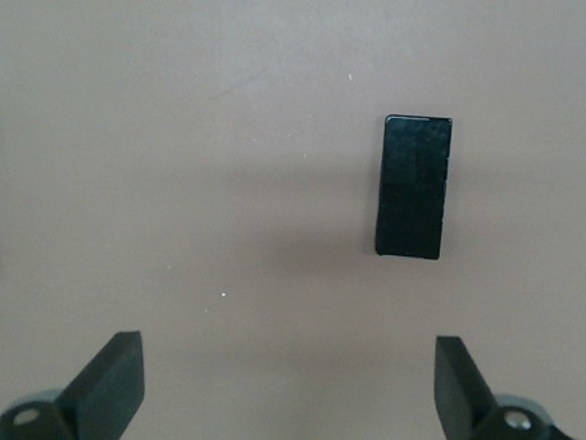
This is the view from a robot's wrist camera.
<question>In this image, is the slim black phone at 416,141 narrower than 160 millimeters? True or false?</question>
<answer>true</answer>
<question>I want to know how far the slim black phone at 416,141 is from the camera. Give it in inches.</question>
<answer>Relative to the camera, the slim black phone at 416,141 sits at a depth of 21.2 inches.</answer>
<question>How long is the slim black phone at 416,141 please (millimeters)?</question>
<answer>At its longest, the slim black phone at 416,141 measures roughly 155 millimeters.</answer>
